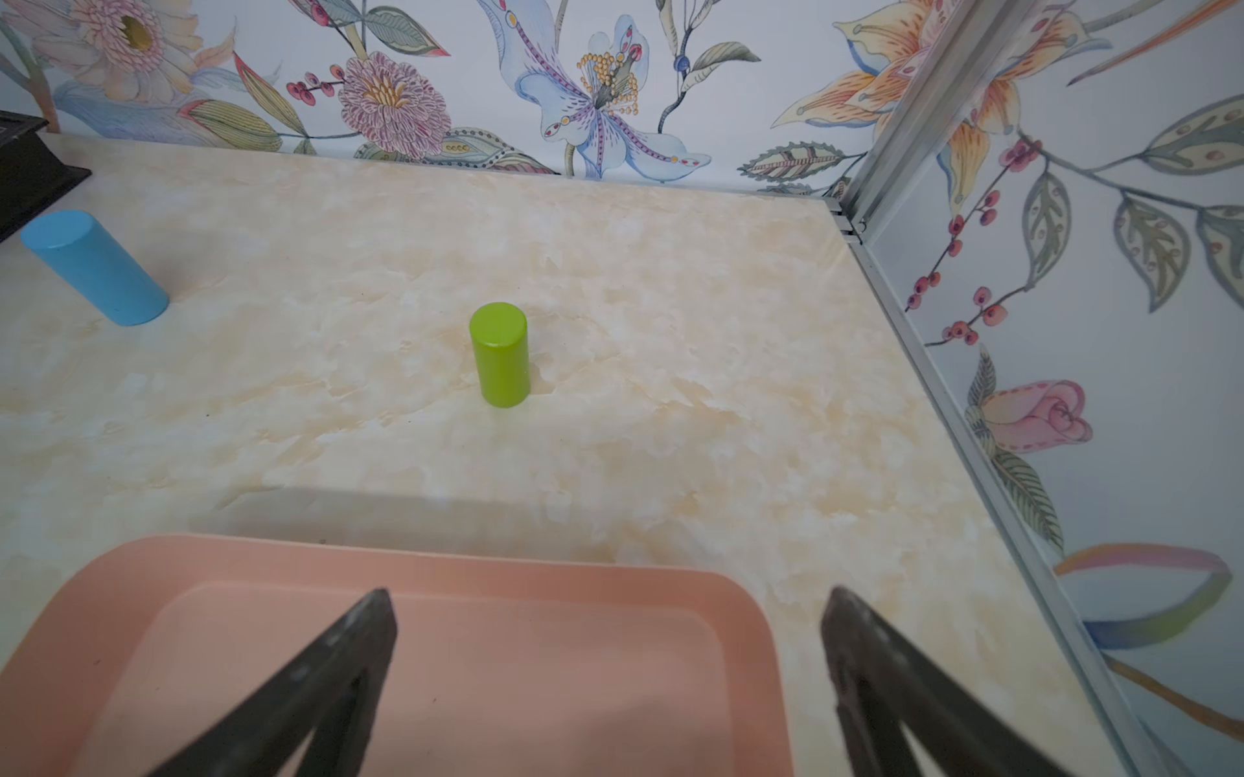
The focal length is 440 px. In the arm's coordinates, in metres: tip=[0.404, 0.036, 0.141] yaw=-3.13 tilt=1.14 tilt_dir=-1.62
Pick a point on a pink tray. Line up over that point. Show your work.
Pink tray: at (593, 670)
Spot straight below the gripper: (576, 681)
Offset right in the image ≈ 0.007 m
Offset up in the image ≈ 0.004 m
Image right, in the arm's axes = (cos(yaw), sin(yaw)) = (cos(-3.13), sin(-3.13)) = (-1.000, -0.012)
Image up, in the arm's axes = (-sin(yaw), cos(yaw)) = (0.012, -1.000)
Move = offset right * image right + offset up * image up = 0.007 * (-1.000, -0.012) + 0.004 * (0.012, -1.000) = (-0.007, -0.004) m
New position = tip + move = (0.404, 0.036) + (-0.007, -0.004) = (0.397, 0.032) m
Length of the move = sqrt((-0.007)^2 + (-0.004)^2) = 0.008 m
Lined up before moving (within 0.02 m)? 0.008 < 0.02, so yes
